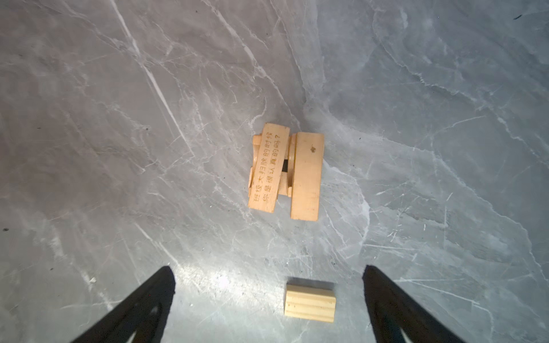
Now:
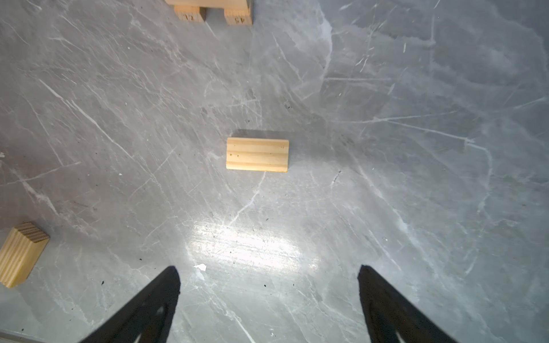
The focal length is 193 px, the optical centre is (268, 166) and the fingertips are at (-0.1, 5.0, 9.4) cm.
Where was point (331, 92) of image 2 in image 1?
[368, 255]
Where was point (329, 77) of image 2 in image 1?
[366, 244]
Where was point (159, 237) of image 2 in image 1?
out of view
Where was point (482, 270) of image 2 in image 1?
out of view
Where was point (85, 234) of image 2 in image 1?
out of view
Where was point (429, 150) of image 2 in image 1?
[444, 307]
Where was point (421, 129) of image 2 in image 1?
[438, 290]
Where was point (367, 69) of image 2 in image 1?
[395, 240]
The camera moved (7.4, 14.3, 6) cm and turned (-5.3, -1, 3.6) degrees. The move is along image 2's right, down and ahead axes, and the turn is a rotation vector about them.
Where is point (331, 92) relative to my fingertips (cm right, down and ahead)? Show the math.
In image 1: (368, 255)
Lens distortion: small, but non-square pixels can throw off triangulation
Estimated depth ≈ 19.1 cm
Right of the camera ≈ 6.3 cm
Down from the camera ≈ -6.9 cm
From the fingertips = (right, down, depth) - fingertips = (6.3, -6.9, 19.1) - (-0.1, 5.0, 9.4) = (6.4, -11.9, 9.7) cm
If I closed now, would that point be between the fingertips? no
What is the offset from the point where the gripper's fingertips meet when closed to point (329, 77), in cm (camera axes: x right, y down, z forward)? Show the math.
In image 1: (366, 244)
Lens distortion: small, but non-square pixels can throw off triangulation
Estimated depth ≈ 19.0 cm
Right of the camera ≈ 6.0 cm
Down from the camera ≈ -8.2 cm
From the fingertips = (right, down, depth) - fingertips = (6.0, -8.2, 19.0) - (-0.1, 5.0, 9.4) = (6.1, -13.2, 9.6) cm
If I closed now, would that point be between the fingertips? no
